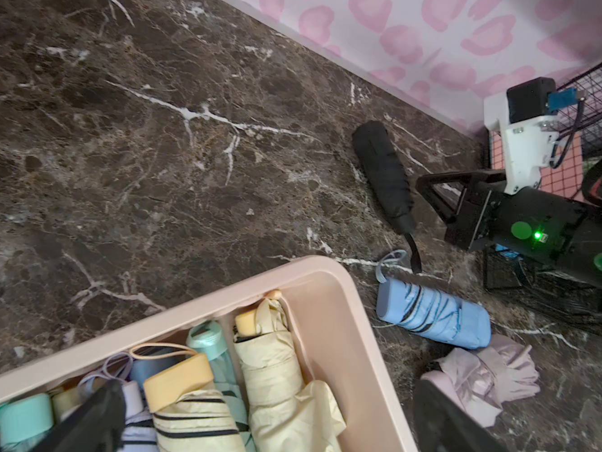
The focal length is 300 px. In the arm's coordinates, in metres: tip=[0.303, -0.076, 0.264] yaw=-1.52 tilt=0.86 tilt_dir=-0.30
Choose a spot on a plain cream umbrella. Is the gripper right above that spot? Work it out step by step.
Plain cream umbrella: at (294, 417)
Where the gripper would land: (187, 357)
Gap right in the image ≈ 0.099 m
Gap up in the image ≈ -0.049 m
Image right, in the arm's axes = (cos(yaw), sin(yaw)) = (cos(-1.52), sin(-1.52)) = (0.051, -0.999)
Image up, in the arm's axes = (-sin(yaw), cos(yaw)) = (0.999, 0.051)
Move = gap right * image right + gap up * image up = 0.099 * (0.051, -0.999) + (-0.049) * (0.999, 0.051) = (-0.044, -0.101) m
New position = tip + move = (0.303, -0.076) + (-0.044, -0.101) = (0.259, -0.177) m
Distance to move = sqrt((-0.044)^2 + (-0.101)^2) = 0.110 m
Lined up (within 0.02 m)? 0.110 >= 0.02, so no
